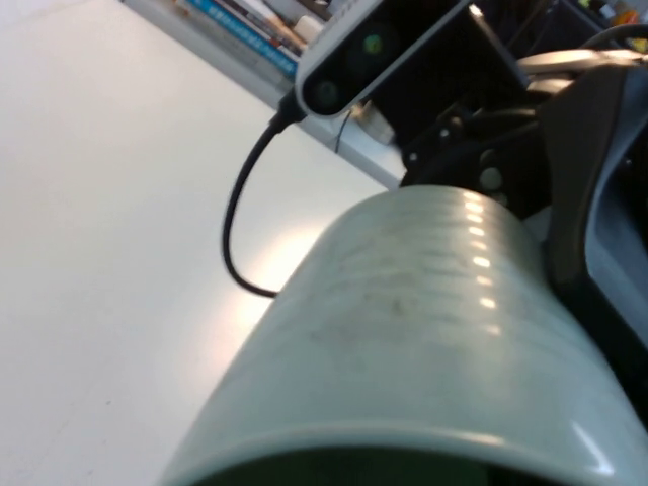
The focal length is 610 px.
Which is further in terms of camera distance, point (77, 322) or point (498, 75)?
point (77, 322)

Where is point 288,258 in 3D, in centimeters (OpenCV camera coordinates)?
(-3.6, 0.8, 67.6)

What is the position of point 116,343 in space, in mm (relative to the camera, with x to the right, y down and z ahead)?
(-149, 68, 452)

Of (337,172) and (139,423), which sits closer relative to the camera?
(139,423)

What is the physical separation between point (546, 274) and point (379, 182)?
2.993 ft

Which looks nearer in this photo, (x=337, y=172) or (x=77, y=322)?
(x=77, y=322)

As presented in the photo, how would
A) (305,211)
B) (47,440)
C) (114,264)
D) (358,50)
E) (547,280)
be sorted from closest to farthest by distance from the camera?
(547,280), (358,50), (47,440), (114,264), (305,211)

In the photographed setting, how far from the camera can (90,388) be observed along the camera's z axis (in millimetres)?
411

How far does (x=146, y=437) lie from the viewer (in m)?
0.407

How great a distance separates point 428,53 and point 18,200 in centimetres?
40.4

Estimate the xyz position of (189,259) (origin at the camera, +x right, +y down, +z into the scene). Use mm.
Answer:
(-122, 8, 575)

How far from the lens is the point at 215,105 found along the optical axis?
87.8 cm

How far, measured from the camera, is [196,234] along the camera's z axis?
612mm

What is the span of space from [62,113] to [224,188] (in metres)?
0.185

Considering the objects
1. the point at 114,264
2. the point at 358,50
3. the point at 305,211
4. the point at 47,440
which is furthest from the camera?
the point at 305,211

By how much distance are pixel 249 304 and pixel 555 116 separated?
45.1cm

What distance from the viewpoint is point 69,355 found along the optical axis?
42.1 centimetres

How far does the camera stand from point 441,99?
0.235m

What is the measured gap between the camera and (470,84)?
23.0cm

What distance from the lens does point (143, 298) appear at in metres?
0.502

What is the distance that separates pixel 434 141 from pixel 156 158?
504 millimetres

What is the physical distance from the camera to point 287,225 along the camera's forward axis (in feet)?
2.402

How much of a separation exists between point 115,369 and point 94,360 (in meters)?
0.015
